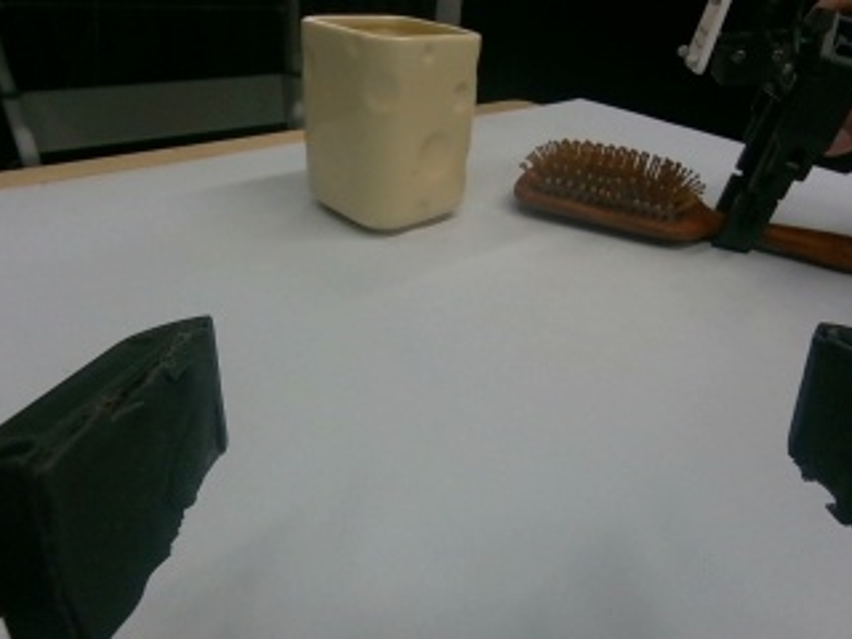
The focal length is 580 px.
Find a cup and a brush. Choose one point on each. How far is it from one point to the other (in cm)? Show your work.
Cup: pixel (390, 121), depth ≈ 31.2 cm
Brush: pixel (613, 187), depth ≈ 37.5 cm
Difference in the image plane ≈ 14.0 cm
Depth difference = 37.5 - 31.2 = 6.3 cm
Total distance = sqrt(difference in the image plane^2 + depth difference^2) = sqrt(14.0^2 + 6.3^2) = 15.4 cm
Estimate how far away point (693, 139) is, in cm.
60.9
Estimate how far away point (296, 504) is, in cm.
18.4
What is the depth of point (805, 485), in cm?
20.9
